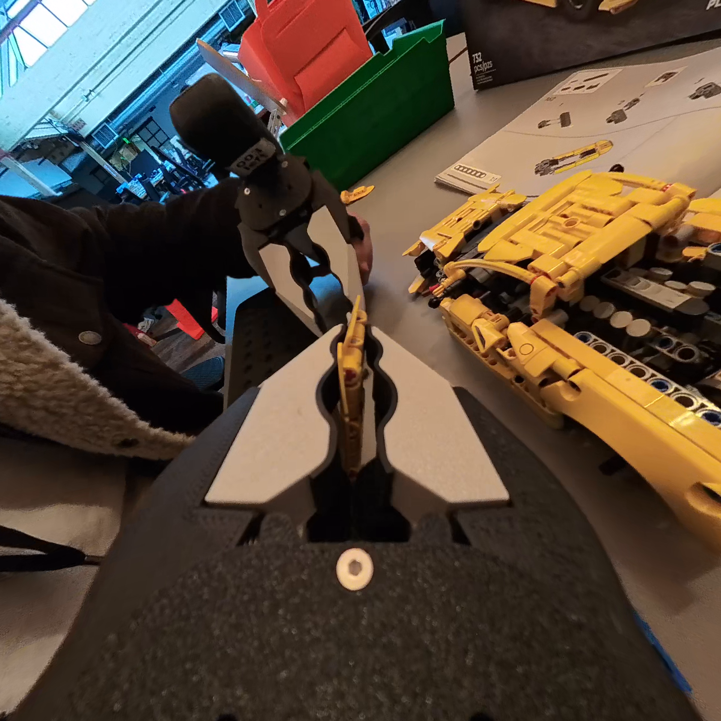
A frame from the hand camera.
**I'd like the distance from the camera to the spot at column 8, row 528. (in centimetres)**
I'd say 17.8 cm.

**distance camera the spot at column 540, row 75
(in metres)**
About 0.400 m from the camera.

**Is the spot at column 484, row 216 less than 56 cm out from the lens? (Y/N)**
Y

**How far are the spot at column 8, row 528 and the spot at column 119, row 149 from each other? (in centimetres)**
I get 698.5 cm.

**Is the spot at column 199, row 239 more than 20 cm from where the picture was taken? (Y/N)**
Y

